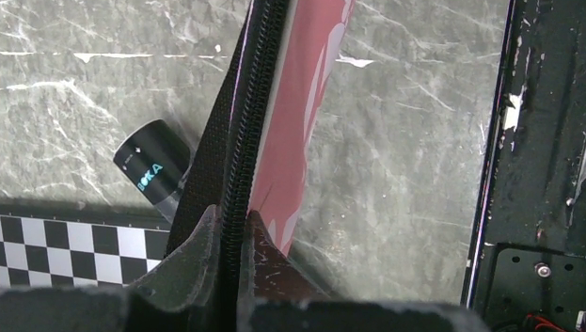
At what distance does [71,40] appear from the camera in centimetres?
43.7

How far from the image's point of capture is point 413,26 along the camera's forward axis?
364mm

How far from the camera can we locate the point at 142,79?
1.403 ft

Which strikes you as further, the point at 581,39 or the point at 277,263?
the point at 581,39

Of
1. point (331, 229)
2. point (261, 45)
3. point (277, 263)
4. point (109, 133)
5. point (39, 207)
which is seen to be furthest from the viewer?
point (39, 207)

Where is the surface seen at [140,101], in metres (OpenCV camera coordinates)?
(-0.168, -0.071, 0.433)

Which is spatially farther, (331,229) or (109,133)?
(109,133)

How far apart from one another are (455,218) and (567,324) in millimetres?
130

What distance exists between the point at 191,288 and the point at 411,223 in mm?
347

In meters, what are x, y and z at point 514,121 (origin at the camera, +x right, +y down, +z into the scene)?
(0.187, -0.037, 0.362)

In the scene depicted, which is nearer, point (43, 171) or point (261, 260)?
point (261, 260)

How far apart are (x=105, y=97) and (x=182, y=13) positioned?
0.429 feet

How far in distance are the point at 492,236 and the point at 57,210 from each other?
47.5 cm

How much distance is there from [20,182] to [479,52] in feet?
1.769

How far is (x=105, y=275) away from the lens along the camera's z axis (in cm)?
46.2

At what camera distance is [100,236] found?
0.454 meters

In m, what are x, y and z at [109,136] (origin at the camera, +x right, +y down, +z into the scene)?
(-0.211, -0.034, 0.450)

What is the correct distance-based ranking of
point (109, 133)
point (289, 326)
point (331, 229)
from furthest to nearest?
point (109, 133), point (331, 229), point (289, 326)

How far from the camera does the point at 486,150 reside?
37.2cm

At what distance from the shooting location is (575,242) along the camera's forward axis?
0.367m

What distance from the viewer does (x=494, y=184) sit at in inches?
14.75

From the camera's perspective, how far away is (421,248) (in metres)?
0.400

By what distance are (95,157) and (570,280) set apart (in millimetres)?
493
